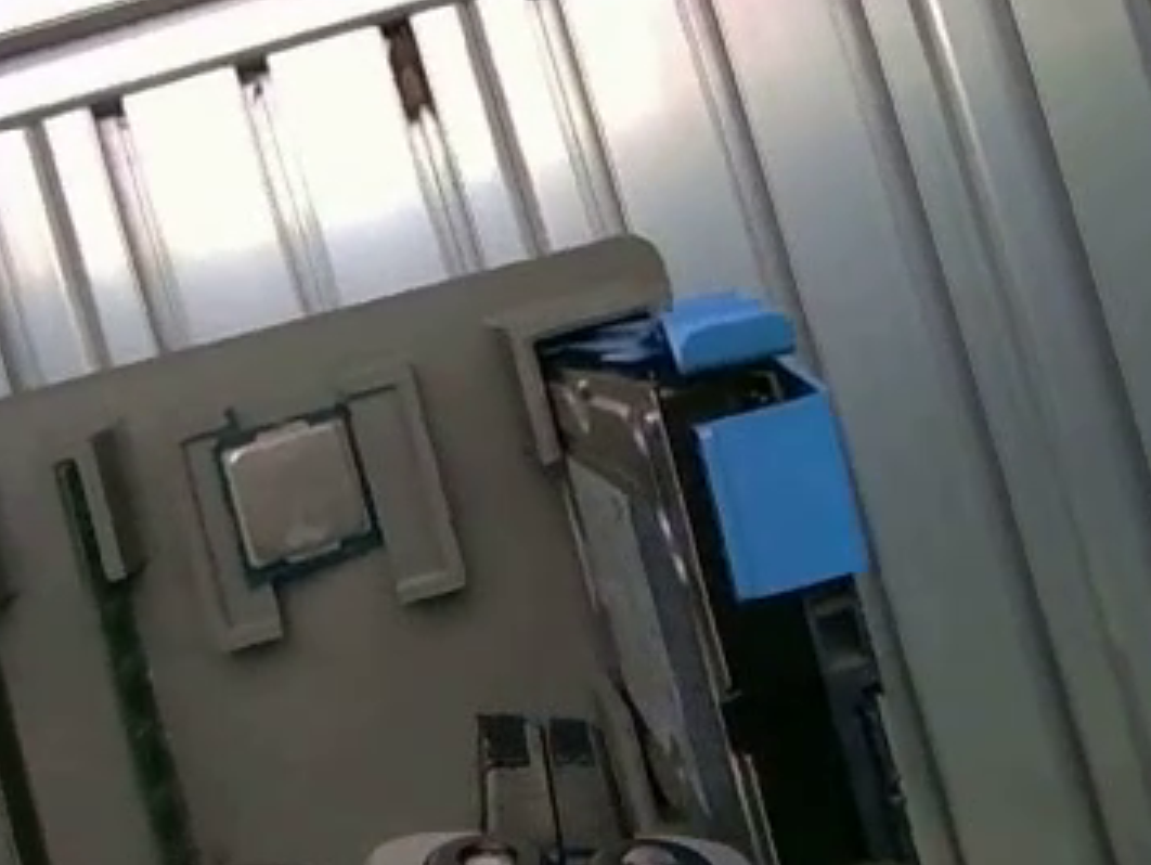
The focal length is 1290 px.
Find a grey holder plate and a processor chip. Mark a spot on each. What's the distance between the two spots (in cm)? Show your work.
Grey holder plate: pixel (401, 668), depth ≈ 33.0 cm
Processor chip: pixel (294, 495), depth ≈ 32.2 cm
Gap across the image ≈ 5.3 cm
Depth gap = 33.0 − 32.2 = 0.8 cm
Distance = √(gap across the image² + depth gap²) = √(5.3² + 0.8²) = 5.4 cm
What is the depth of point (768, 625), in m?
0.186
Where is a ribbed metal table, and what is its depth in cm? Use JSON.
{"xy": [1113, 131], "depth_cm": 35.2}
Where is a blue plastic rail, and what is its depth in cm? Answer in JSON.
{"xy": [762, 456], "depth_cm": 18.3}
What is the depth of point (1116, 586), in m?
0.348
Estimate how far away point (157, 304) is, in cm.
34.2
